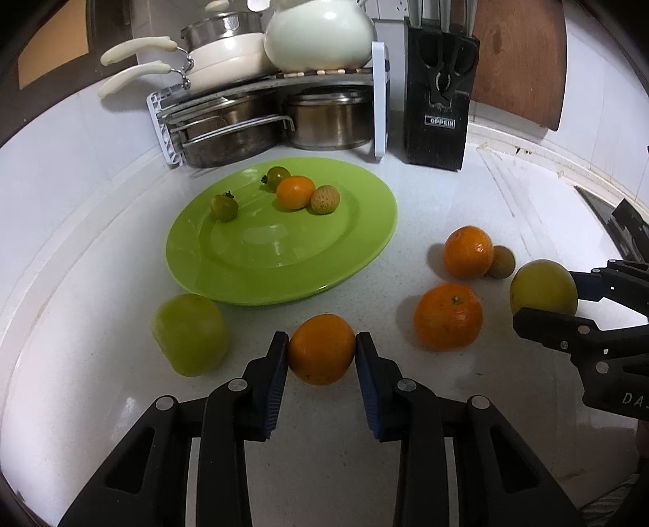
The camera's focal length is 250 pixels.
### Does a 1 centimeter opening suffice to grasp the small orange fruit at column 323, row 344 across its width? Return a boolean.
False

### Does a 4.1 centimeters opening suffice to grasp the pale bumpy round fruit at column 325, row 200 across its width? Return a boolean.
True

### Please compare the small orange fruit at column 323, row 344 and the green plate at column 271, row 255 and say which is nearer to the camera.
The small orange fruit

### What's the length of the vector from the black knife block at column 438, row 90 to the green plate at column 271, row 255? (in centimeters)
28.5 centimeters

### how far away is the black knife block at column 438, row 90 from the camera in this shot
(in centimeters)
22.3 centimeters

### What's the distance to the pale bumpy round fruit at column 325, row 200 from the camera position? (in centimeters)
21.8 centimeters

